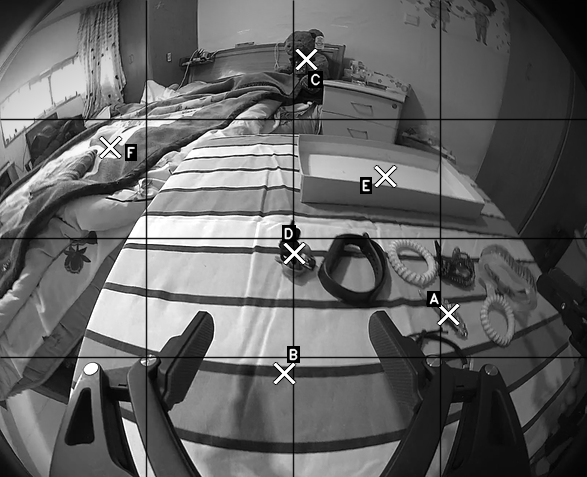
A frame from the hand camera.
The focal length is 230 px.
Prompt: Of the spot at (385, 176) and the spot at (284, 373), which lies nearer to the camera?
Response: The spot at (284, 373).

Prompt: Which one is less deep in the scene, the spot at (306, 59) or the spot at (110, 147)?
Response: The spot at (110, 147).

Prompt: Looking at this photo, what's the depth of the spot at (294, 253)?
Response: 17.3 centimeters.

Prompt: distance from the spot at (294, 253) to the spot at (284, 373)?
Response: 8.8 centimeters.

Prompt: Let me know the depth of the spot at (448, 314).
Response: 15.3 centimeters.

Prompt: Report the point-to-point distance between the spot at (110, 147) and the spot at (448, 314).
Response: 104.8 centimeters.

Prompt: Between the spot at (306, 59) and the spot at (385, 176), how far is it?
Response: 113.0 centimeters.

